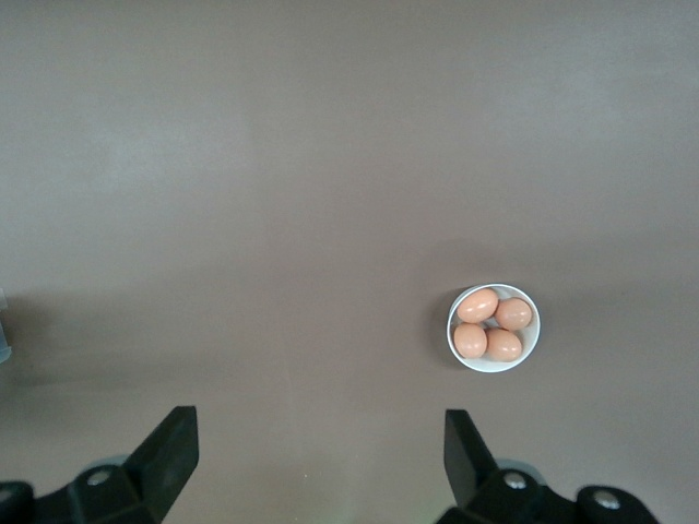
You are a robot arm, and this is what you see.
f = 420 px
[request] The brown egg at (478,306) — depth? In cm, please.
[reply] It's about 53 cm away.
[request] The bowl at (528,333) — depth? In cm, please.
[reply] It's about 54 cm away.
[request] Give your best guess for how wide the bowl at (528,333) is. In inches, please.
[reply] Maybe 5 in.
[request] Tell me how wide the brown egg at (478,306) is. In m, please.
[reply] My estimate is 0.03 m.
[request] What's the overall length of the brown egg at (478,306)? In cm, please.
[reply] That's around 6 cm.
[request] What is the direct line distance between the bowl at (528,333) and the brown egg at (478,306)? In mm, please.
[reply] I get 73 mm.
